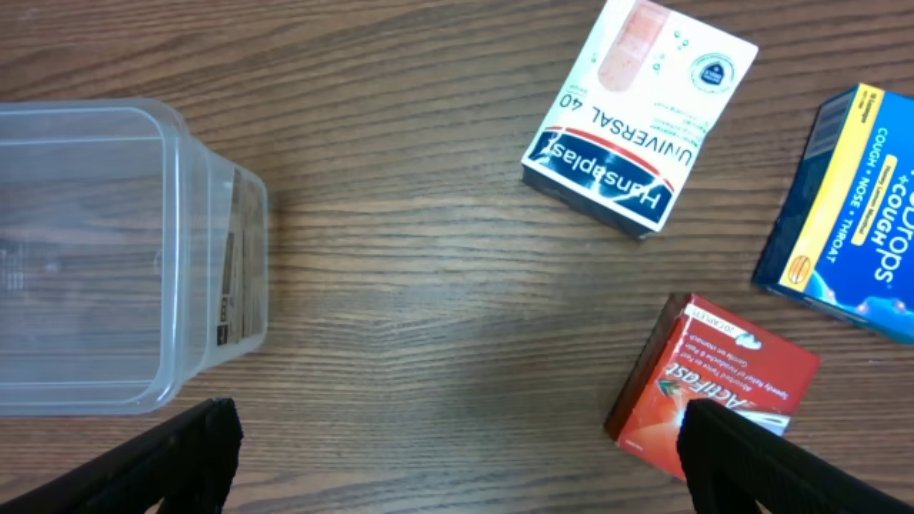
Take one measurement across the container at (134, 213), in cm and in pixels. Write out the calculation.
True span ≈ 13.5 cm
Opposite edges: (134, 99), (134, 413)
Span in the image = 413 − 99 = 314 px
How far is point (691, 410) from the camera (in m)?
0.09
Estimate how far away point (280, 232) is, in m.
0.29
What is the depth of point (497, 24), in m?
0.28
